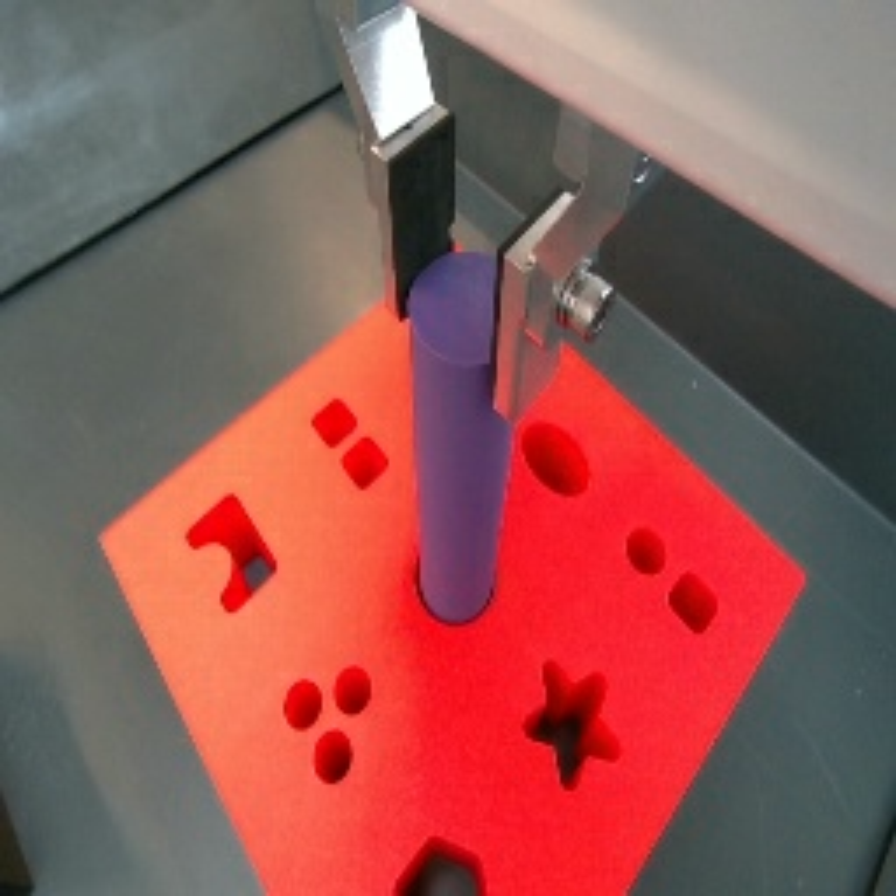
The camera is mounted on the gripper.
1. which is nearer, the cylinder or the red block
cylinder
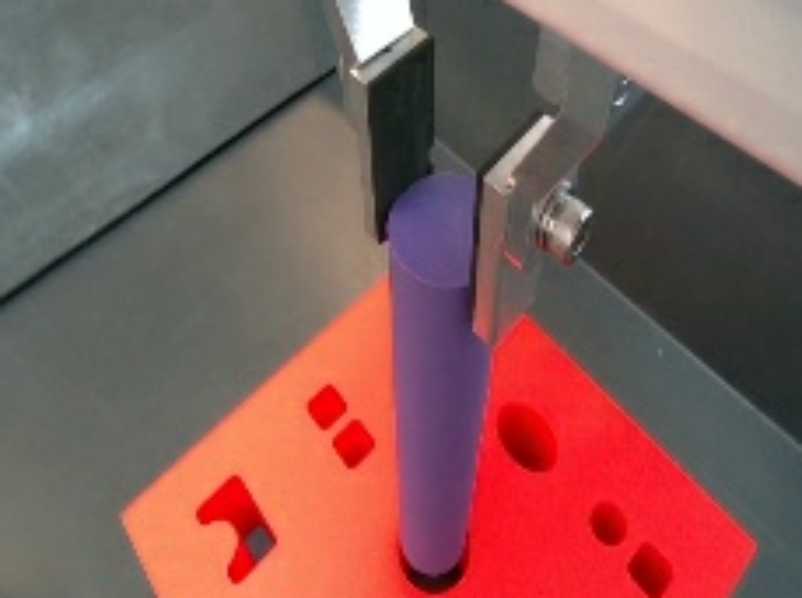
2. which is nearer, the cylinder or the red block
cylinder
